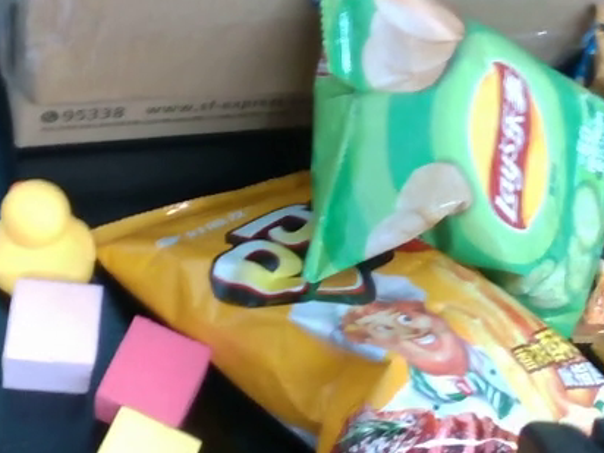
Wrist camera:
**Question:** What's the distance between the yellow snack bag located at [418, 412] and pixel [531, 323]? I need it in cm. Tell me briefly.
**Answer:** I'd say 8cm.

**Question:** What's the distance between pixel [110, 147] and pixel [364, 72]? I need it in cm. Tell me briefly.
**Answer:** I'd say 16cm.

**Question:** What's the distance between pixel [106, 368] and pixel [516, 425]? I need it in cm. Tell me briefly.
**Answer:** I'd say 18cm.

**Question:** What's the distance between pixel [351, 431] and pixel [532, 308]? I need it in cm. Tell me briefly.
**Answer:** I'd say 15cm.

